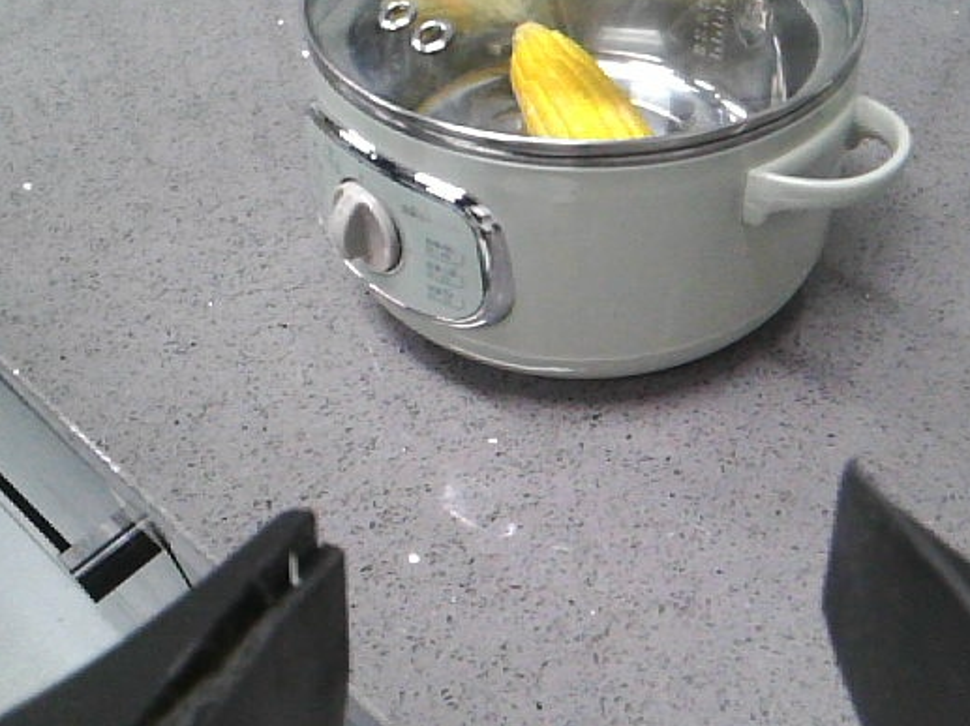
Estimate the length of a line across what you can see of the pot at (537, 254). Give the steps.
Physical size ≈ 23.7 cm
Edge pixels: (310, 132), (907, 132)
Apparent size = 907 - 310 = 597 px
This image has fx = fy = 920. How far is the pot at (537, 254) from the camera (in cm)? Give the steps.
Distance from the camera = focal length · physical size / apparent size = 920 · 23.7 / 597 = 36.5 cm
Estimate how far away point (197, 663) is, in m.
0.08
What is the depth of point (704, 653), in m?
0.34
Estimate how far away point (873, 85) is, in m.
0.60
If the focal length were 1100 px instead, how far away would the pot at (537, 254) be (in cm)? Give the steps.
Distance from the camera = focal length · physical size / apparent size = 1100 · 23.7 / 597 = 43.7 cm
